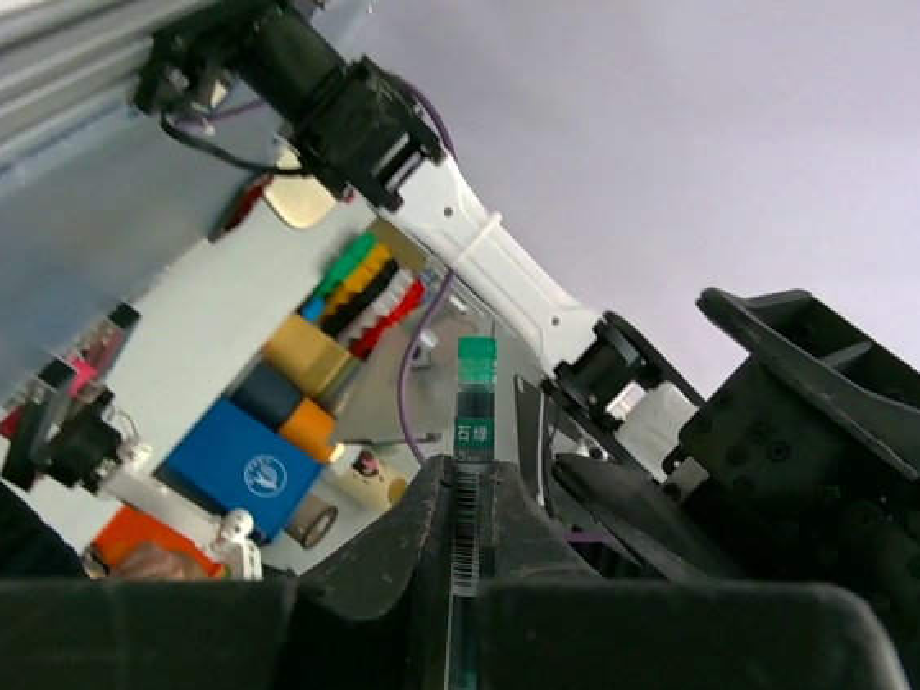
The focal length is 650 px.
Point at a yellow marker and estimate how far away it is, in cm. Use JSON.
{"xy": [358, 279], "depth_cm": 291.5}
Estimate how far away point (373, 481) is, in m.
2.719
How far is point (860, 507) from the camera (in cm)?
18.5
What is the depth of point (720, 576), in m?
0.166
